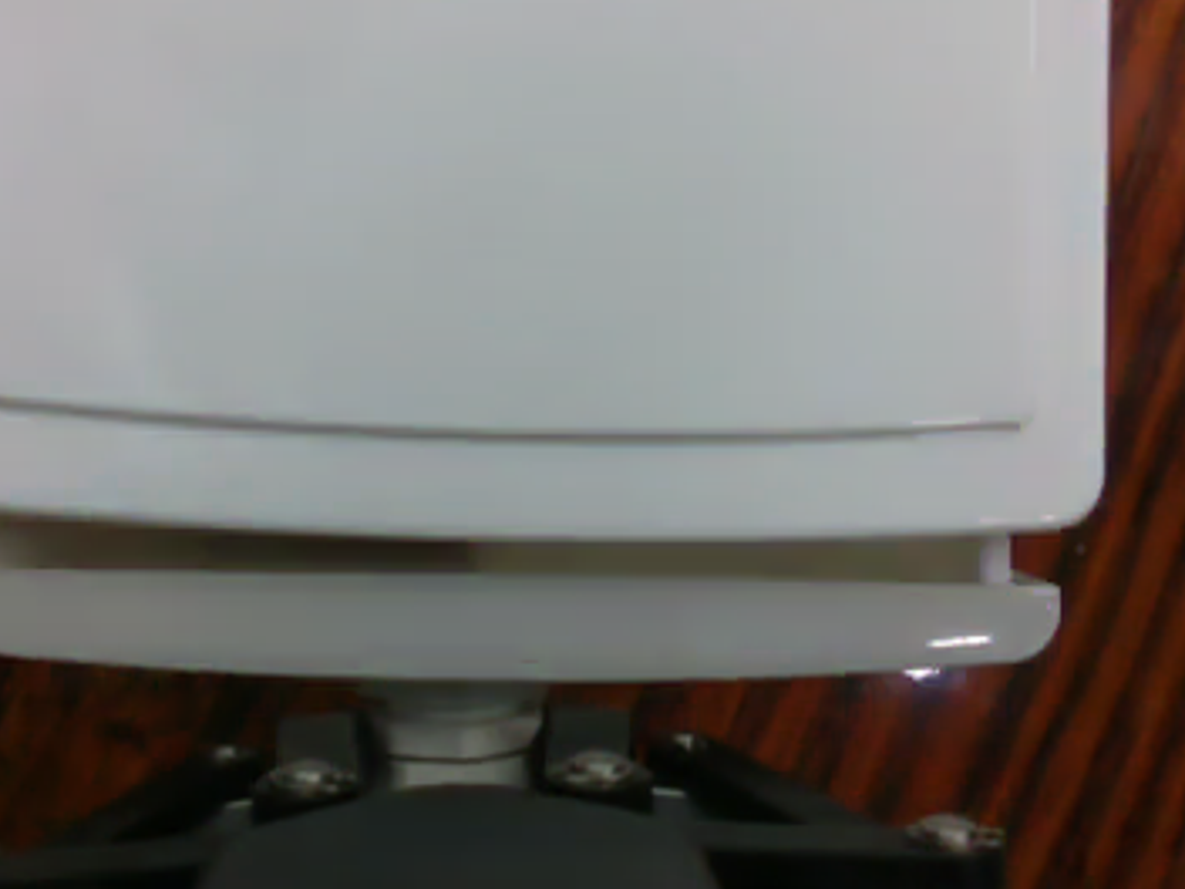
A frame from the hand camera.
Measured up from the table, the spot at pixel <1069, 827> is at 0.00 m.
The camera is 0.40 m above the table.
